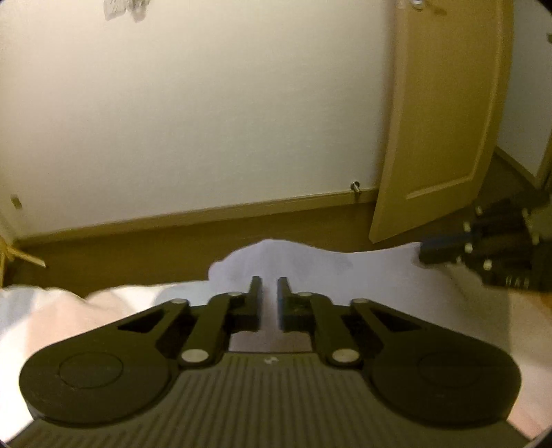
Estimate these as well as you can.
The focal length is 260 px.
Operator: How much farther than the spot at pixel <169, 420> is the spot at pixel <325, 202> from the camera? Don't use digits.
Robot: one hundred twenty-one centimetres
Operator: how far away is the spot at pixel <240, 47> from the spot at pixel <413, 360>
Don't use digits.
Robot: ninety-seven centimetres
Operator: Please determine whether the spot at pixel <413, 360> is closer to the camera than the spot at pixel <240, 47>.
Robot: yes
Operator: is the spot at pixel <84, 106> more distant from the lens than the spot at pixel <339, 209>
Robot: no
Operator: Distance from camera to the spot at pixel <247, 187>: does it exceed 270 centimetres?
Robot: no
